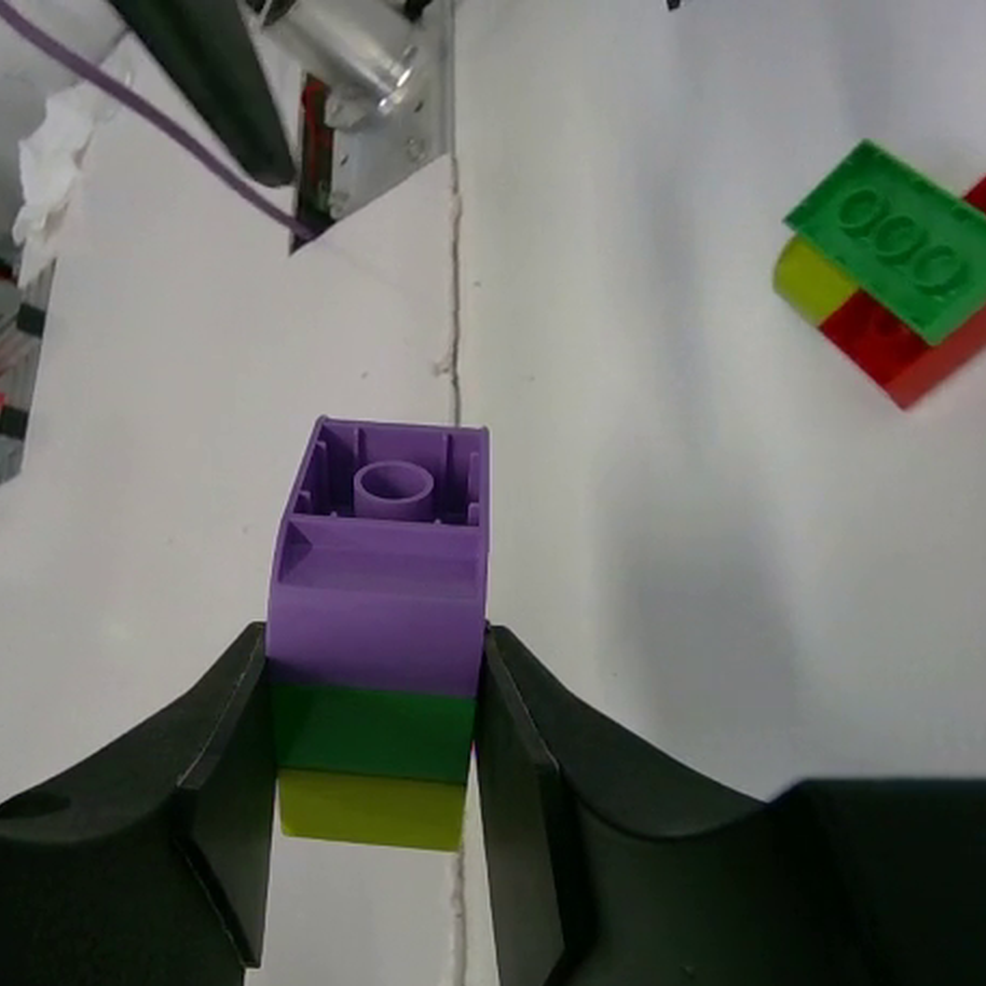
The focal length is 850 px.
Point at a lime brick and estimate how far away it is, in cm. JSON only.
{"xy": [329, 808], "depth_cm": 14.0}
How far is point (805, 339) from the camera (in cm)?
28.4
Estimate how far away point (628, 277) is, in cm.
34.3
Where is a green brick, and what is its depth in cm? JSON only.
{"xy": [915, 247], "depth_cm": 23.7}
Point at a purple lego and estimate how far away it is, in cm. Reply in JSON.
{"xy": [382, 551], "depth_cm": 12.7}
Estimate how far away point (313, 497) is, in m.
0.143
